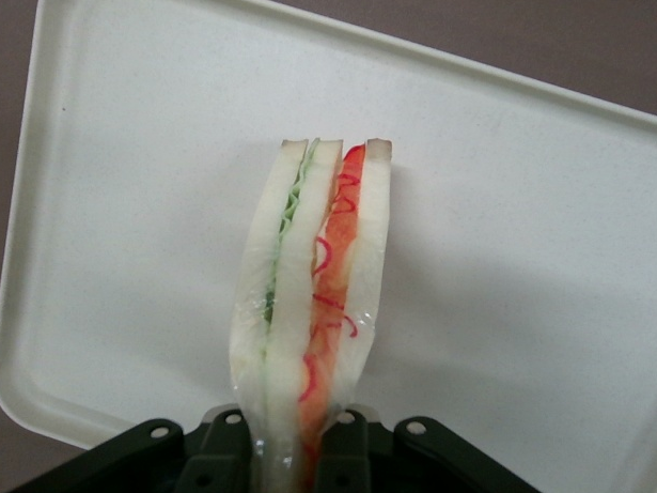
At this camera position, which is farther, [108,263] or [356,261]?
[108,263]

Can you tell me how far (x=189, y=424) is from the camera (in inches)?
9.73

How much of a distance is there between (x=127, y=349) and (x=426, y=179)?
0.643ft

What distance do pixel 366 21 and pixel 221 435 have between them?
18.9 centimetres

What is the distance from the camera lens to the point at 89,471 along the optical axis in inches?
3.70

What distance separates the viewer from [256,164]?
8.54 inches

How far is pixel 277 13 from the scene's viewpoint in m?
0.20

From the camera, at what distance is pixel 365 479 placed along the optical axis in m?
0.09

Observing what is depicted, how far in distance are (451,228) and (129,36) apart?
192mm

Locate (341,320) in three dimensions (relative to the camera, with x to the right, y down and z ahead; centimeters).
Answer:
(0.4, 2.1, 12.0)

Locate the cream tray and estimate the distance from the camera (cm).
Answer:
(125, 183), 22.6 cm

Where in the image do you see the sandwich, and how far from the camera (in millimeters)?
[311,312], 119 millimeters

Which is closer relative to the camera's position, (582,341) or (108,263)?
(582,341)

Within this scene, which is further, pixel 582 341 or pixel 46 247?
pixel 46 247

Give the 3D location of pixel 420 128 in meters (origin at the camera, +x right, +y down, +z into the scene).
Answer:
(0.045, -0.058, 0.206)

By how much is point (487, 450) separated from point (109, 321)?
0.23m

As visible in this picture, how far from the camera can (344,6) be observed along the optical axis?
0.20 metres

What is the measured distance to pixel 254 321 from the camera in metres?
0.12

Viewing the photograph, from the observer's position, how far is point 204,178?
22.1 centimetres
